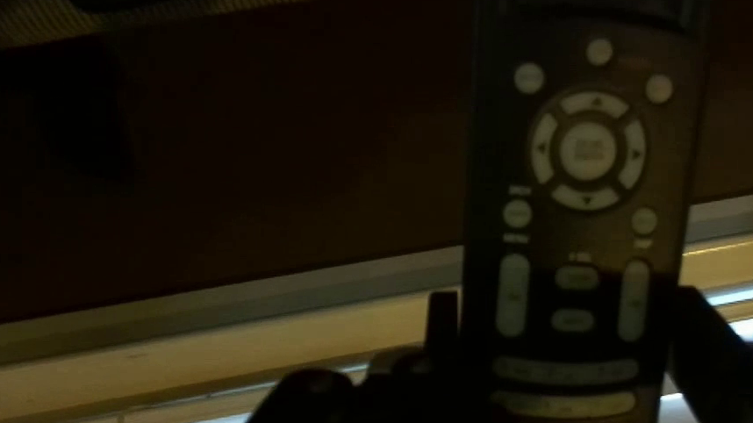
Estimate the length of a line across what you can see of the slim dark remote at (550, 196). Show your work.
True size ≈ 4.7 cm
Edges: (469, 192), (687, 203)
Size in the image = √((687 - 469)² + (203 - 192)²) = 218 px
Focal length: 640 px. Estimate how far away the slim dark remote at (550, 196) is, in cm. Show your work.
Distance from the camera = focal length · true size / size in the image = 640 · 4.7 / 218 = 13.8 cm
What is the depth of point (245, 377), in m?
0.492
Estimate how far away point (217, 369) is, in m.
0.482
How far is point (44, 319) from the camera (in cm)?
47.3
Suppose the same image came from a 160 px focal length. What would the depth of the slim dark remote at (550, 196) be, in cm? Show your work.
Distance from the camera = focal length · true size / size in the image = 160 · 4.7 / 218 = 3.4 cm
